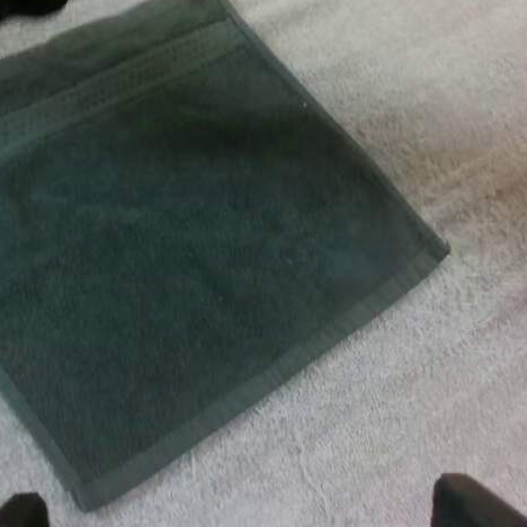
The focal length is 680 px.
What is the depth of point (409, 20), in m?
0.455
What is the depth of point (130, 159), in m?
0.375
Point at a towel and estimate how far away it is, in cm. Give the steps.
Position in the image: (155, 258)
Opposite edges: (36, 47), (272, 389)
Size in the image = √((272 − 36)² + (389 − 47)²) = 416 px
Real size ≈ 23.5 cm
Depth = focal length × real size ÷ size in the image = 680 × 23.5 ÷ 416 = 38.4 cm
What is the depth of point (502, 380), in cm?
35.8
